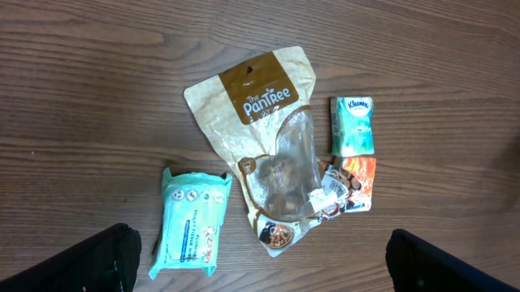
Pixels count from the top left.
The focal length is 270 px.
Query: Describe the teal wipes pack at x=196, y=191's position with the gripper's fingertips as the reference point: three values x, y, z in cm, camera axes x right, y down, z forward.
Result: (-7.1, 1.6, 19.8)
